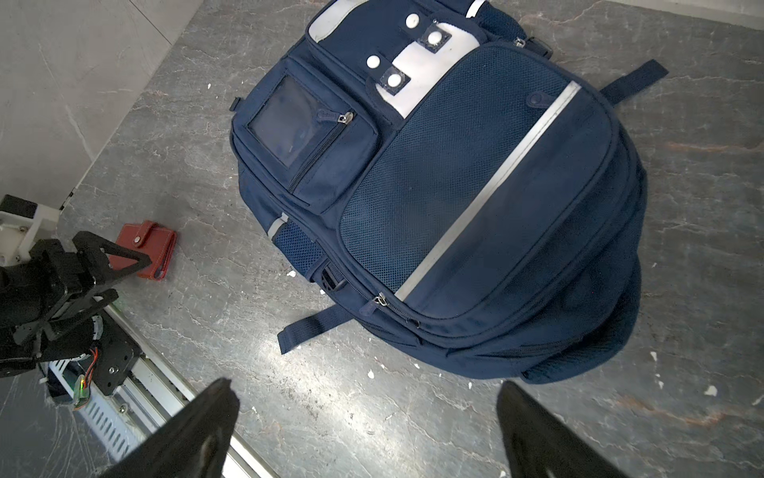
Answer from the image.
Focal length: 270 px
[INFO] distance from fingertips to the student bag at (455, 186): 180 millimeters
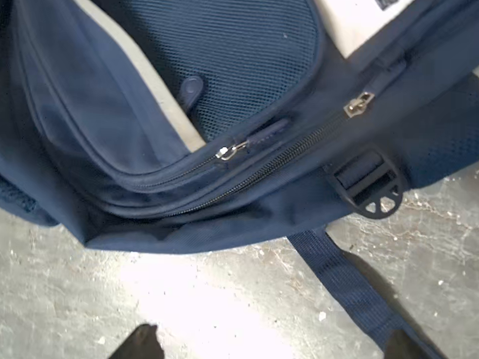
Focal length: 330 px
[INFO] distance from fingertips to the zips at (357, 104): 129 millimeters
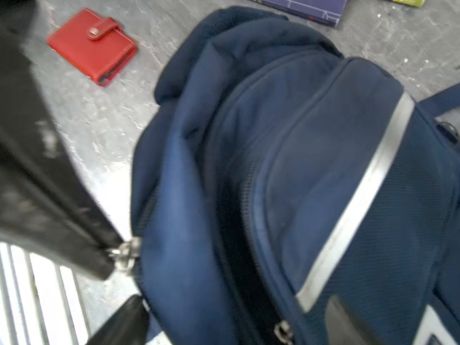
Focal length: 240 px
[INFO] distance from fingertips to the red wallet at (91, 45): 372 millimeters
